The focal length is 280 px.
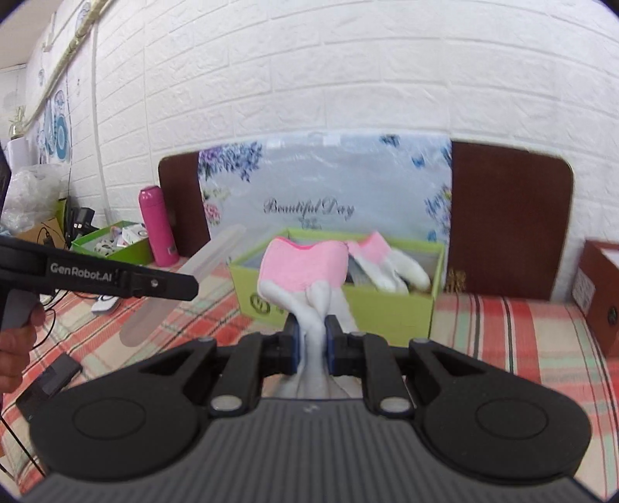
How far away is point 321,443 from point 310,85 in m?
0.50

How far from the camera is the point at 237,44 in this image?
1.455 ft

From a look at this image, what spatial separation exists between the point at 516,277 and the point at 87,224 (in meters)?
1.13

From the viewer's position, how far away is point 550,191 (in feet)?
1.03

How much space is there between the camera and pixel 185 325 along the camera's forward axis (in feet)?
1.36

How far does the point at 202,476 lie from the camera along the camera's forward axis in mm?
34

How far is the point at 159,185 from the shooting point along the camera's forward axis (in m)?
0.65

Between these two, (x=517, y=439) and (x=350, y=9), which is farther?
(x=350, y=9)

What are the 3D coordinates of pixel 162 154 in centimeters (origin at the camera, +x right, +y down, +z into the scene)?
(-37.2, -24.0, 62.7)

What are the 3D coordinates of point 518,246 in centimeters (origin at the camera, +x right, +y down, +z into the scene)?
(32.5, -0.7, 36.4)

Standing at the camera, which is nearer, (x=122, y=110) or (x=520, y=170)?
(x=520, y=170)

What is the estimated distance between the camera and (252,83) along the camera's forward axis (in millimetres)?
467

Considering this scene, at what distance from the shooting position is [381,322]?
0.31 meters

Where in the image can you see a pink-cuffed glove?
(304, 277)

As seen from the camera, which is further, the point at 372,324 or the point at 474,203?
the point at 474,203

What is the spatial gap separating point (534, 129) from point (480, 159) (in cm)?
11.5

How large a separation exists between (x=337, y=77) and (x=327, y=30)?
0.301ft

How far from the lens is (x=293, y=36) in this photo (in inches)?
15.81
